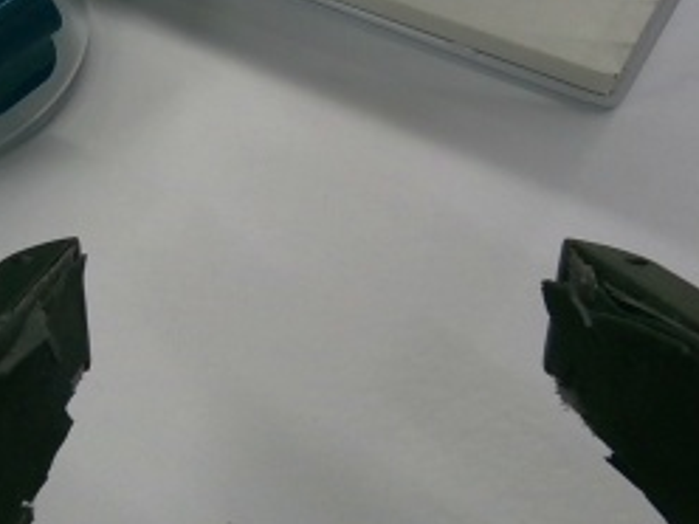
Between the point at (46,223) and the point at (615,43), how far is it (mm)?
Looks like 218 mm.

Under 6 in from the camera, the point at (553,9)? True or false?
False.

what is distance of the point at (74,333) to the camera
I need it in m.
The depth is 0.085 m.

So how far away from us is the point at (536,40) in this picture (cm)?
The camera is 23.5 cm from the point at (536,40).

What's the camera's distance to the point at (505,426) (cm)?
Maybe 18.4 cm.

